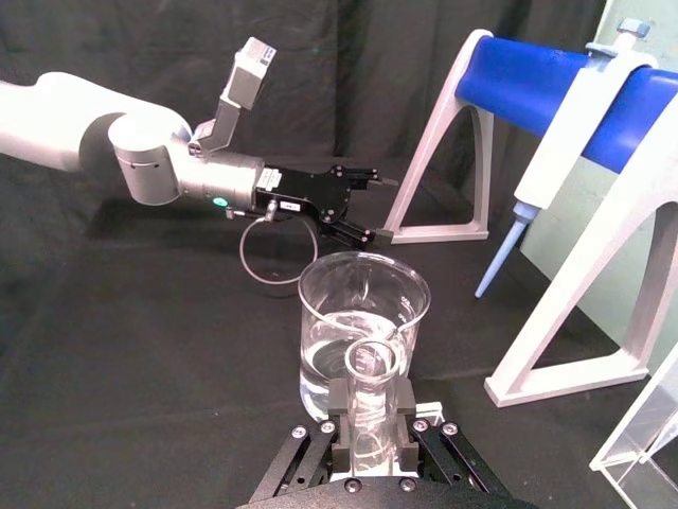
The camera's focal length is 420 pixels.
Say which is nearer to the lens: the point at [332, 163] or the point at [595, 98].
the point at [595, 98]
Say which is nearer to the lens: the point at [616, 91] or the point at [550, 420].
the point at [616, 91]
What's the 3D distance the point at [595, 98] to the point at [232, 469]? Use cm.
~37.9 cm
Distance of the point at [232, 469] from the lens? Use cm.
~30.7 cm
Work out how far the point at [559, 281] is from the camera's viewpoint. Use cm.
~32.8 cm
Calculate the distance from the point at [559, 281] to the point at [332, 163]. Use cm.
~59.6 cm
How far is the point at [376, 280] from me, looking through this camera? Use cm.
~34.1 cm
